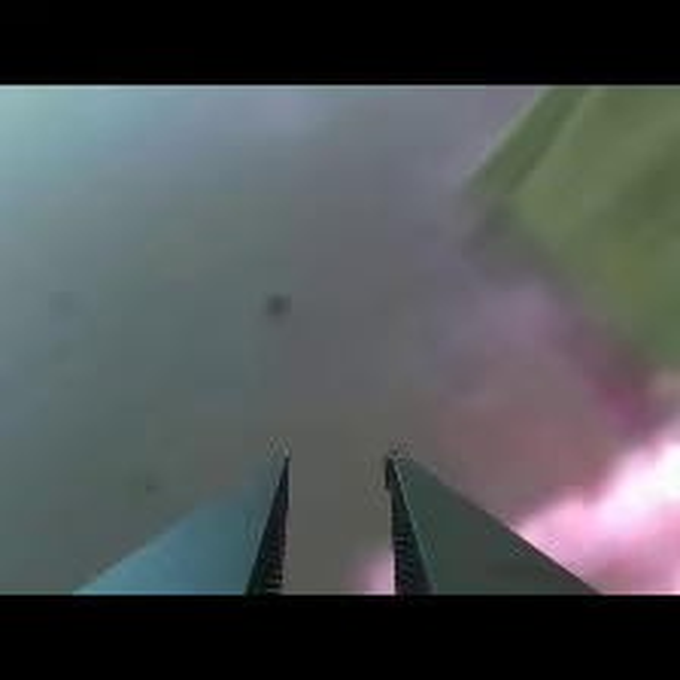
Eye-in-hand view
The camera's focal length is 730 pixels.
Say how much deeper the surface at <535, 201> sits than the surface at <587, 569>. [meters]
0.075
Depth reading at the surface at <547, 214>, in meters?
0.435
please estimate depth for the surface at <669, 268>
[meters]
0.402
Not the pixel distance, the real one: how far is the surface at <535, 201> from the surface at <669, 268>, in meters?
0.086
